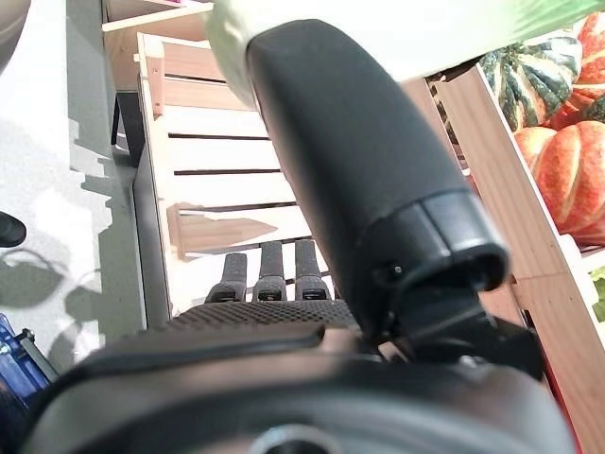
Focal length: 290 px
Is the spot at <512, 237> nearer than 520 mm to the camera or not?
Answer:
yes
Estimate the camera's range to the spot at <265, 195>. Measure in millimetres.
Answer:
513 mm
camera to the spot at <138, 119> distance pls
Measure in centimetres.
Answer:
61.1 cm
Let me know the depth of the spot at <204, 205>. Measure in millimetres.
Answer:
449 mm
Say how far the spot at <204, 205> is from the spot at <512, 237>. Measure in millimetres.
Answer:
420 mm
